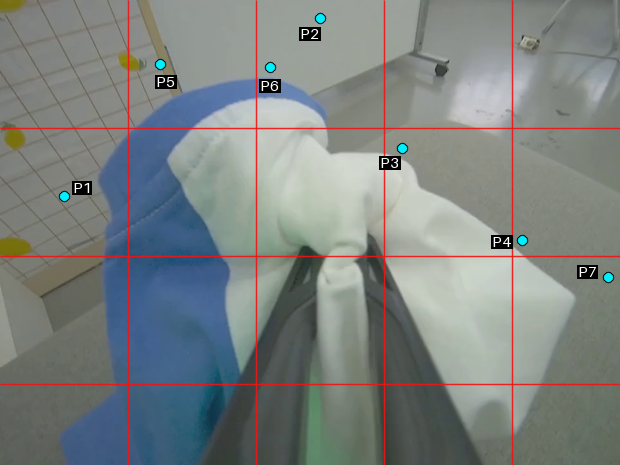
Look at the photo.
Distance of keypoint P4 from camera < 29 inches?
Yes.
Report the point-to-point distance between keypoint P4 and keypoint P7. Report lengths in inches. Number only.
3.4
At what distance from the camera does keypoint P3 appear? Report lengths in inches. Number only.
16.6
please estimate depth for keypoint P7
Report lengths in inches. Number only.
11.5
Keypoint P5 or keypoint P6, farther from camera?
keypoint P6
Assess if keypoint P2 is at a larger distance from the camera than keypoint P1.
Yes.
